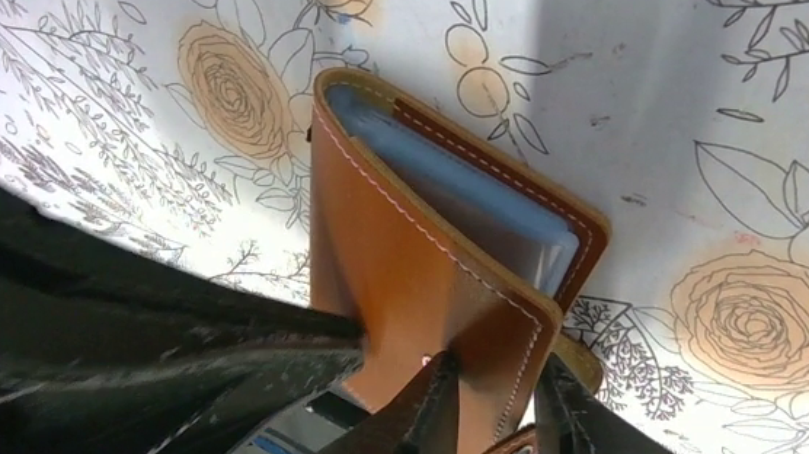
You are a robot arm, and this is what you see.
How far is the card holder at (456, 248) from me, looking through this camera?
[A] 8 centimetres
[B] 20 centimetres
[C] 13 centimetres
C
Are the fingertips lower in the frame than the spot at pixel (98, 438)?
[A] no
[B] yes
A
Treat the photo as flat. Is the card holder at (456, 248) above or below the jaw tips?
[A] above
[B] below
A
